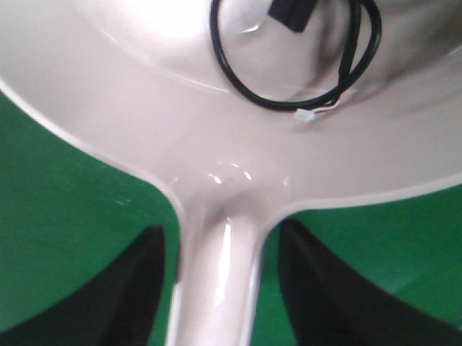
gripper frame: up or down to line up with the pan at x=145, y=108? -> You'd move up.
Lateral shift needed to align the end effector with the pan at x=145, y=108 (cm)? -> Roughly 2.8 centimetres left.
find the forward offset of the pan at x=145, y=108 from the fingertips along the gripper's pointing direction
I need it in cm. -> About 3.1 centimetres.
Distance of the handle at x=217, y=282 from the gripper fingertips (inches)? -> I'd put it at 0.5 inches.
